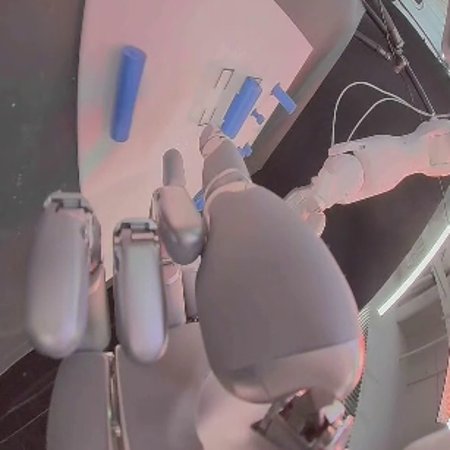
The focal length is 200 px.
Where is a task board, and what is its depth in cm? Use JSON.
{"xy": [181, 15], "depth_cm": 10.3}
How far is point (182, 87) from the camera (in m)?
0.154
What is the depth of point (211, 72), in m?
0.166
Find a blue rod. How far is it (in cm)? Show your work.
Location: (129, 94)
Opposite edges: (120, 142), (134, 47)
Apparent size = √((134 − 120)² + (142 − 47)²) = 96 px
Actual size ≈ 5.0 cm
Distance = focal length × actual size ÷ apparent size = 200 × 5.0 ÷ 96 = 10.4 cm
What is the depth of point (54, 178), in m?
0.117
